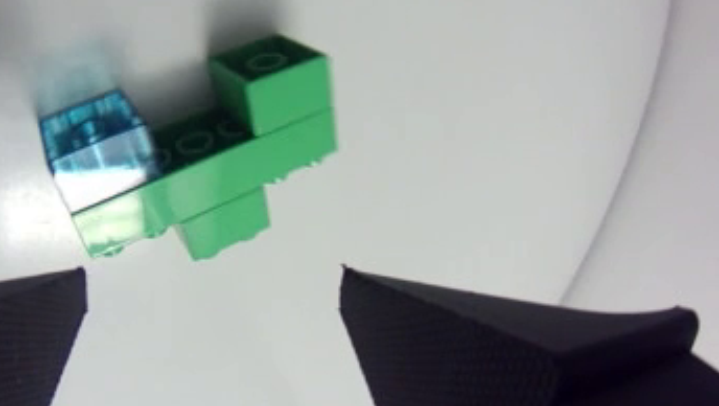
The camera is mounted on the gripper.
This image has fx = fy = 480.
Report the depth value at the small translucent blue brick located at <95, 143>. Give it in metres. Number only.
0.117
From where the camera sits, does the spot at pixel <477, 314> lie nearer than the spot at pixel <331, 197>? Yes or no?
yes
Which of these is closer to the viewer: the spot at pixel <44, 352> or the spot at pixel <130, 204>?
spot at pixel <44, 352>
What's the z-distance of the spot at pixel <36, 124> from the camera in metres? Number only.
0.126
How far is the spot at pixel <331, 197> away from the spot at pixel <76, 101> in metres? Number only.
0.131
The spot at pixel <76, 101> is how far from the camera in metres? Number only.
0.132
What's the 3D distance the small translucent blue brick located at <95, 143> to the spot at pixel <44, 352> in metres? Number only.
0.063
